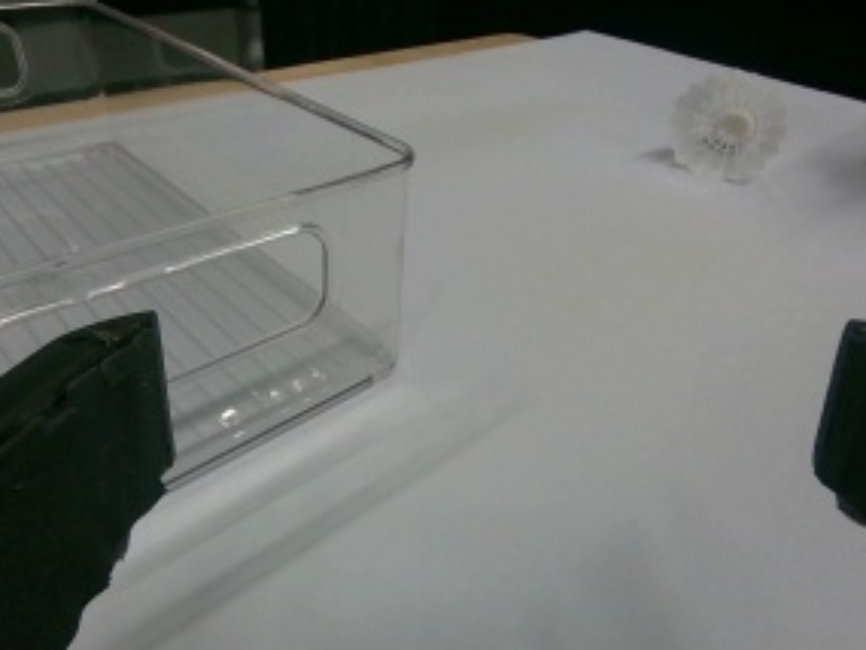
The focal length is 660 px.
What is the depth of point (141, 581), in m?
0.16
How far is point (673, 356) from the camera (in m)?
0.25
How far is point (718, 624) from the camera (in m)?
0.16
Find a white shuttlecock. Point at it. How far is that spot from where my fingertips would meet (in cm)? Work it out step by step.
Where the fingertips would meet: at (488, 360), depth ≈ 11.4 cm
White shuttlecock: at (727, 113), depth ≈ 39.4 cm
Forward = object depth - fingertip depth = 39.4 - 11.4 = 28.0 cm
Right of the fingertips ≈ 16.8 cm
Down from the fingertips ≈ -12.9 cm
Straight-line distance = √(forward² + right² + down²) = √(28.0² + 16.8² + (-12.9)²) = 35.1 cm
